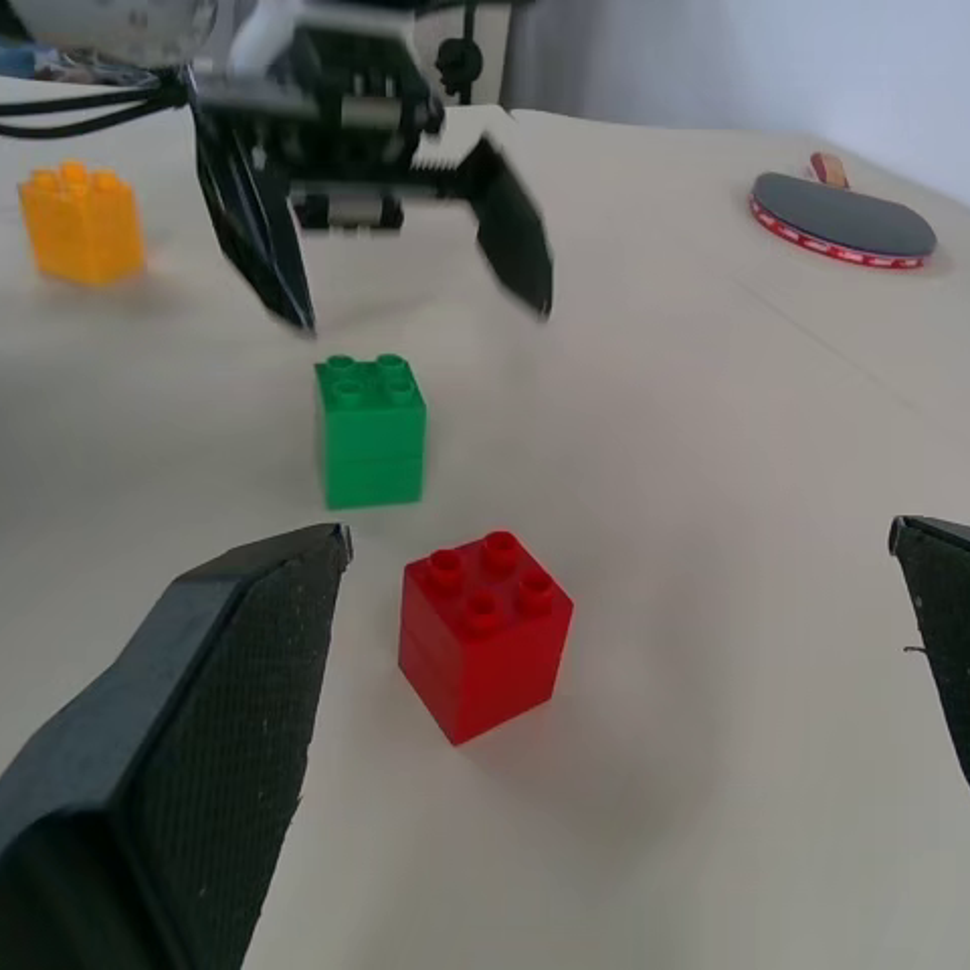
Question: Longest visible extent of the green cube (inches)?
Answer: 1.9

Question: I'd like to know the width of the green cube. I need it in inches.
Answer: 1.2

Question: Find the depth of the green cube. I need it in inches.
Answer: 9.6

